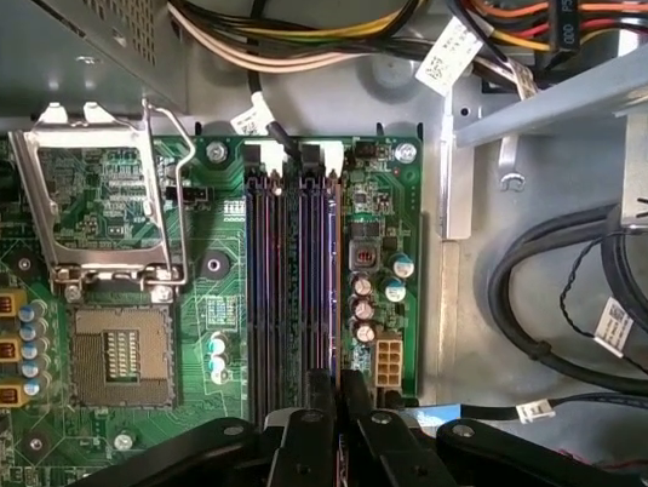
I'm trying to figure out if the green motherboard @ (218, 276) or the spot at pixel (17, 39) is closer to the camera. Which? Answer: the spot at pixel (17, 39)
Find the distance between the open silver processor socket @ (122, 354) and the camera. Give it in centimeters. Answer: 18.5 cm
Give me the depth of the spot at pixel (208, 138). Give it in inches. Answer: 7.1 in
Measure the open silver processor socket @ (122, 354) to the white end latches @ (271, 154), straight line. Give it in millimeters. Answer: 99 mm
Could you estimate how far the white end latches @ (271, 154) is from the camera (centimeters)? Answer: 16.8 cm
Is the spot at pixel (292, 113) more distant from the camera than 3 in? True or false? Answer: true
